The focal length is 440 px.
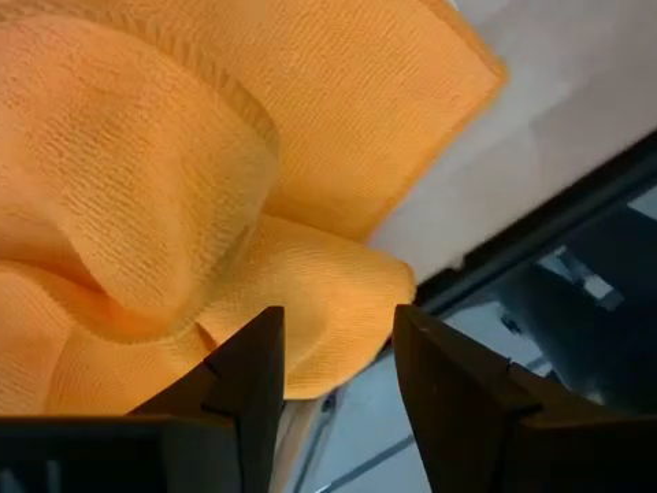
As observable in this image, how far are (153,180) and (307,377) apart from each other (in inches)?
3.79

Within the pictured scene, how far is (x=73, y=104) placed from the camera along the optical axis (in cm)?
10.3

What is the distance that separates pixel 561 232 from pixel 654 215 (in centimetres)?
5.4

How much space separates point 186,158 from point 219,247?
0.081ft

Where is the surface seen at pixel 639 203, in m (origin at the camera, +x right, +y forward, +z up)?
(0.150, 0.227, 0.021)

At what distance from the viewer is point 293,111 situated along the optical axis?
0.139 meters

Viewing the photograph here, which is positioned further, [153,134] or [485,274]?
[485,274]

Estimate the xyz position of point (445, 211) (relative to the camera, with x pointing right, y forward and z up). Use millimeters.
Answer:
(49, 194, 15)

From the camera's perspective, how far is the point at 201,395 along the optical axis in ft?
0.201

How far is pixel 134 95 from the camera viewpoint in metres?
0.102

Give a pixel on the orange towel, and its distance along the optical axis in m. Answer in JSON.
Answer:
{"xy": [125, 206], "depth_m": 0.109}

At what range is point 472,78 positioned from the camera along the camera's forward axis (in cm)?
15.8

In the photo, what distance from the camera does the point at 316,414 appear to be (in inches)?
8.34

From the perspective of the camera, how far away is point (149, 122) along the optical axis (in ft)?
0.342

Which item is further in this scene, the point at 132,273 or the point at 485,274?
the point at 485,274

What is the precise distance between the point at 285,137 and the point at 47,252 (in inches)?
3.22

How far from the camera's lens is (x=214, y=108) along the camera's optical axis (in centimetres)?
10.3

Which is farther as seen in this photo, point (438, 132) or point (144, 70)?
point (438, 132)
